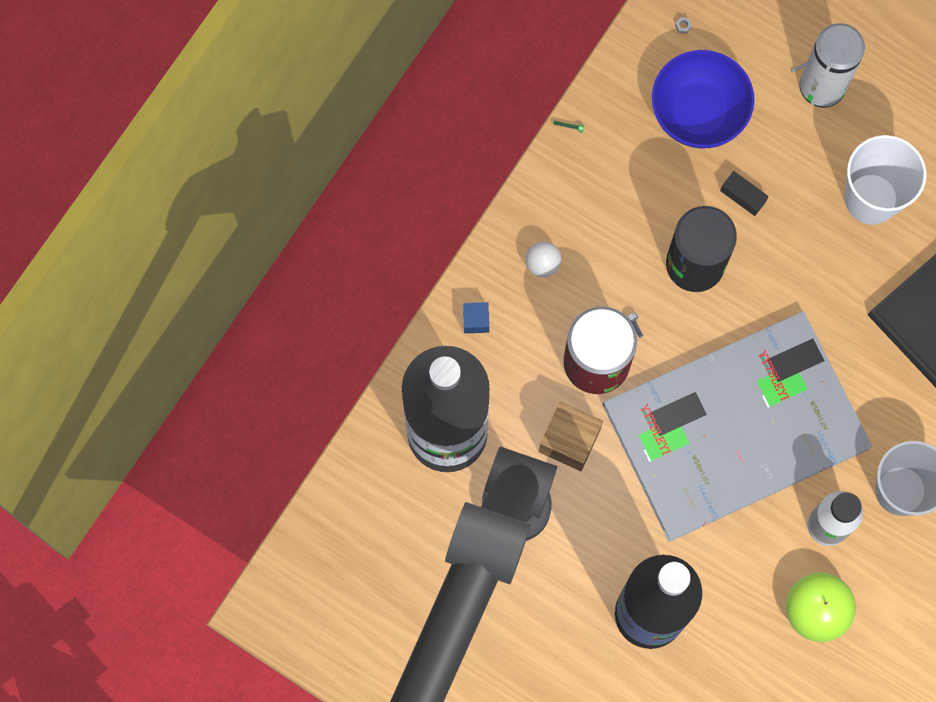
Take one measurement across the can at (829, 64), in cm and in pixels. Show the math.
Physical span ~ 5.2 cm
Opposite edges: (810, 56), (854, 75)
Span in pixels = sqrt((854 - 810)**2 + (75 - 56)**2) = 48 px
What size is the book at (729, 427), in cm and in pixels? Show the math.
Physical span ~ 24.6 cm
Opposite edges: (635, 472), (837, 378)
Span in pixels = sqrt((837 - 635)**2 + (472 - 378)**2) = 223 px
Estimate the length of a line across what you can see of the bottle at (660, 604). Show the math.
Physical span ~ 7.3 cm
Opposite edges: (629, 579), (687, 625)
Span in pixels = sqrt((687 - 629)**2 + (625 - 579)**2) = 74 px
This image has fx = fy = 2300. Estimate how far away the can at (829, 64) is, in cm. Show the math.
Depth = focal length * physical span / span in pixels = 2300 * 5.2 / 48 = 249.2 cm
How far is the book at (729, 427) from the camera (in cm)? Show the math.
Depth = focal length * physical span / span in pixels = 2300 * 24.6 / 223 = 253.7 cm
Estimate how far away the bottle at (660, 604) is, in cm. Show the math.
Depth = focal length * physical span / span in pixels = 2300 * 7.3 / 74 = 226.9 cm
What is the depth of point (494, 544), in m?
2.031
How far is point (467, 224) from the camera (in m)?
3.261
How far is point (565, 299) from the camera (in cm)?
255.7
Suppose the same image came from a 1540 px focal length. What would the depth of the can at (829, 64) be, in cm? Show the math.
Depth = focal length * physical span / span in pixels = 1540 * 5.2 / 48 = 166.8 cm
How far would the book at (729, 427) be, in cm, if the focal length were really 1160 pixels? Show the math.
Depth = focal length * physical span / span in pixels = 1160 * 24.6 / 223 = 128.0 cm
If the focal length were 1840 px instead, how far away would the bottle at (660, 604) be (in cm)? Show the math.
Depth = focal length * physical span / span in pixels = 1840 * 7.3 / 74 = 181.5 cm
